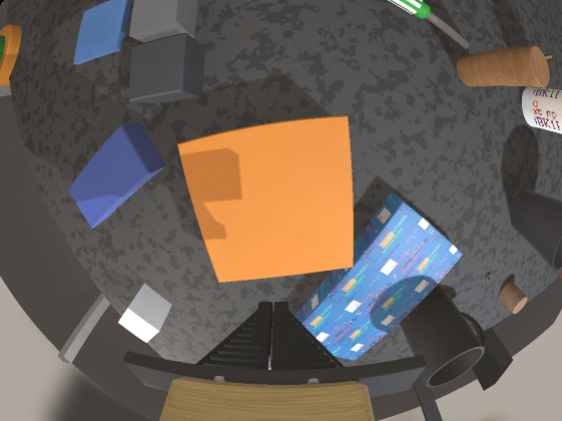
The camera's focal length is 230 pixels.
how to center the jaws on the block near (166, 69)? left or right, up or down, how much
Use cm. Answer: left: 6, up: 13
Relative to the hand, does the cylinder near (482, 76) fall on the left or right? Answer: right
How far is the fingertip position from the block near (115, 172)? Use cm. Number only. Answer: 15
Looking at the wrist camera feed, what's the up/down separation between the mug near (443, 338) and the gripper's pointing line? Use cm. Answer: down: 7
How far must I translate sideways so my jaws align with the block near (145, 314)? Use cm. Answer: left: 14
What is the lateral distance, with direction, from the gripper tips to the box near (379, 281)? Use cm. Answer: right: 9
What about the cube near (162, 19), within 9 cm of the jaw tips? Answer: no
